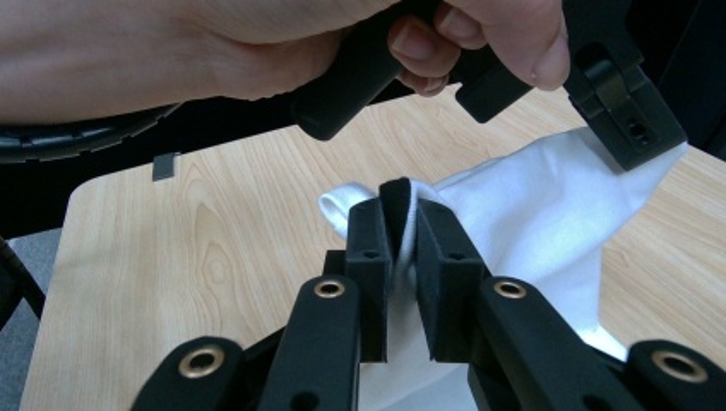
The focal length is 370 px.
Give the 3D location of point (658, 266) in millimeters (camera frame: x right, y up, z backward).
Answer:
(221, -46, -276)

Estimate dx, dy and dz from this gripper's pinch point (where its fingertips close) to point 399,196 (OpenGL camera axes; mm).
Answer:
(2, 9, 0)

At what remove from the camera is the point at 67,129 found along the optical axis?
0.103 meters

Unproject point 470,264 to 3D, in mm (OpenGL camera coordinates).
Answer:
(21, -12, -73)

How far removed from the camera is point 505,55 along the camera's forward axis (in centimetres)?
10.1

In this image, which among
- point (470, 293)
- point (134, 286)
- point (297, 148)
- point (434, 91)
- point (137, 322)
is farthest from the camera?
point (297, 148)

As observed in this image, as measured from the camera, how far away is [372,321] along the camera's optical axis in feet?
0.251

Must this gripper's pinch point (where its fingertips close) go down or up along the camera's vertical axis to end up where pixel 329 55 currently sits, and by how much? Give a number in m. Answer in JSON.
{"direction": "up", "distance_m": 0.060}

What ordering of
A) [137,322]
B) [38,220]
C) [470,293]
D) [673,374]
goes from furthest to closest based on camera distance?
[38,220] > [137,322] > [470,293] > [673,374]

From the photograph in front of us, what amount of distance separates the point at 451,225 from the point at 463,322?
0.93 inches

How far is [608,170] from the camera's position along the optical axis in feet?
0.508

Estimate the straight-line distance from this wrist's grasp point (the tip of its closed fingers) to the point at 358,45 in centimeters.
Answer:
6.8

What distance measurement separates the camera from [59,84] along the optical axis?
0.094m

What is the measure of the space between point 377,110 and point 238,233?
0.242m

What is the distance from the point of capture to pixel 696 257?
28.0cm

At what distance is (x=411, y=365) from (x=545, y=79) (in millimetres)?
90

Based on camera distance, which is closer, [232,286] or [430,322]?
[430,322]

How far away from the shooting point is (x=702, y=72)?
43.96 inches

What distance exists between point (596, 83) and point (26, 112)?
16.3 centimetres

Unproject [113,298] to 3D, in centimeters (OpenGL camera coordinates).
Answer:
(-18.8, -7.1, -27.9)

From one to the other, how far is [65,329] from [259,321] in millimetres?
139

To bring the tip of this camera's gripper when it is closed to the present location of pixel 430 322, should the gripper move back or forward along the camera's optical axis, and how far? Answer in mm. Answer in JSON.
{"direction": "back", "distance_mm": 32}

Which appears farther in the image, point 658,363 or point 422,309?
point 422,309

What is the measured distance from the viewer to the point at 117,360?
0.796ft

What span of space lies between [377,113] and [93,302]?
1.128 feet

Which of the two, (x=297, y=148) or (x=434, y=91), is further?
(x=297, y=148)

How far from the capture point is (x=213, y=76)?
108 millimetres
